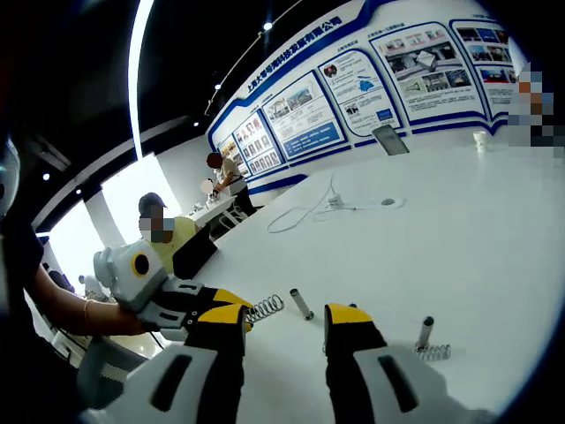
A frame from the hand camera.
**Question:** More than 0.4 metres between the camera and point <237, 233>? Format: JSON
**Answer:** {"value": true}

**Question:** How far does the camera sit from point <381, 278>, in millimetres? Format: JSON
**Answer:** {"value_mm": 248}

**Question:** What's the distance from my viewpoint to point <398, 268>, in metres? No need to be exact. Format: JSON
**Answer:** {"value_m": 0.25}

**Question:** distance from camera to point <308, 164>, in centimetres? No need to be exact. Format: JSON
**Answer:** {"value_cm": 284}

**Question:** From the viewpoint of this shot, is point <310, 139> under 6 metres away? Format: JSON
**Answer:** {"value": true}

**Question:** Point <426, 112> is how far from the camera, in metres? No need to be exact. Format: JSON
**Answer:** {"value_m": 1.26}

